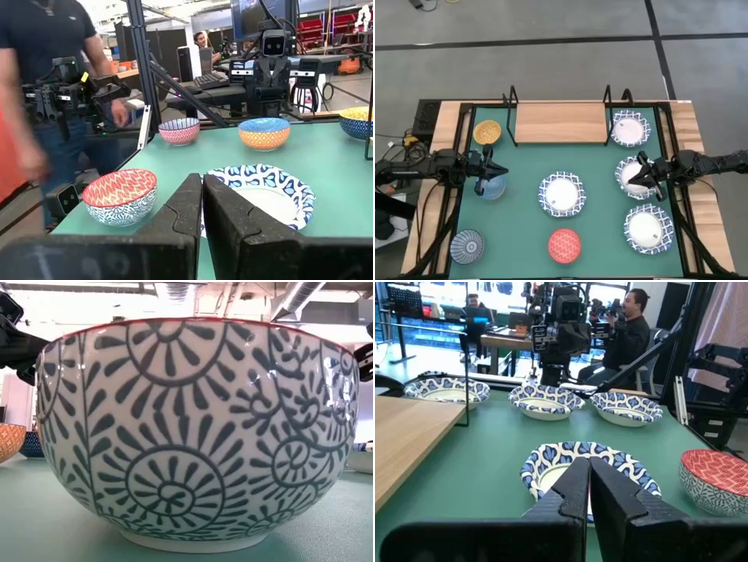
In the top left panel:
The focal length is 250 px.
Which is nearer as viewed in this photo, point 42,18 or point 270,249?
point 270,249

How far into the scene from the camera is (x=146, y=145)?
2.542ft

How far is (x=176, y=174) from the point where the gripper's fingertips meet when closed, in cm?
45.4

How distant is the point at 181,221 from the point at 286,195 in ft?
1.200

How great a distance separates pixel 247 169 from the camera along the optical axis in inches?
17.67

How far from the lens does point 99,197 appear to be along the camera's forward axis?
1.271 ft

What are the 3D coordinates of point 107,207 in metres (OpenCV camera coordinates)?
(-0.111, 0.095, 0.349)

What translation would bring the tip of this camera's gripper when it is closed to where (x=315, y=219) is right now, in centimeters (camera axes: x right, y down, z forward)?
(17.2, 9.1, 24.4)

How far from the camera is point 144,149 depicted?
29.33 inches

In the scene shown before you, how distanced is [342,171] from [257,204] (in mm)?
204

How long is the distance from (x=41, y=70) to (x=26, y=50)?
0.068 metres

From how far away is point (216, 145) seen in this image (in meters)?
0.692

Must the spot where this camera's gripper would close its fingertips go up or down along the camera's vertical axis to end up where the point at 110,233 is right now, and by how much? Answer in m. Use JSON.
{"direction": "down", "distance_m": 0.122}

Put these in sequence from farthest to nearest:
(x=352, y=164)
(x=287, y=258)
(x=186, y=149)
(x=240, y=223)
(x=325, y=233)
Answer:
(x=186, y=149) > (x=352, y=164) > (x=325, y=233) > (x=240, y=223) > (x=287, y=258)

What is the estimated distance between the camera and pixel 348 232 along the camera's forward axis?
1.049ft

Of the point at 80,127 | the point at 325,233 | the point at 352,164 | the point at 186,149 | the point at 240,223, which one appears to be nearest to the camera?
the point at 240,223

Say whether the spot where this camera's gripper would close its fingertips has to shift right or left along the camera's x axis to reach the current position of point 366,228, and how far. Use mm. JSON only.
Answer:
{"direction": "right", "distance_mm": 220}

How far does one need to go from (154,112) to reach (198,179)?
746 millimetres

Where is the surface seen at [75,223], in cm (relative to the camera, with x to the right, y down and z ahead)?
(-18.7, 14.1, 41.3)

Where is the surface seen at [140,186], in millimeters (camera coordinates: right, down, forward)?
(-75, 76, 411)

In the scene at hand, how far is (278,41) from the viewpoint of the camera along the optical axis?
0.560 m

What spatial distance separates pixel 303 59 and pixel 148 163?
436 millimetres

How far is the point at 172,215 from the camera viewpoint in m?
0.068

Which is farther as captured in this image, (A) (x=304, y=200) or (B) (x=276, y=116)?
(B) (x=276, y=116)

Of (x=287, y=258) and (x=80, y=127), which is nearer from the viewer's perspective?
(x=287, y=258)

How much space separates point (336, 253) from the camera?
35 millimetres

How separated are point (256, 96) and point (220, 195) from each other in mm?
713
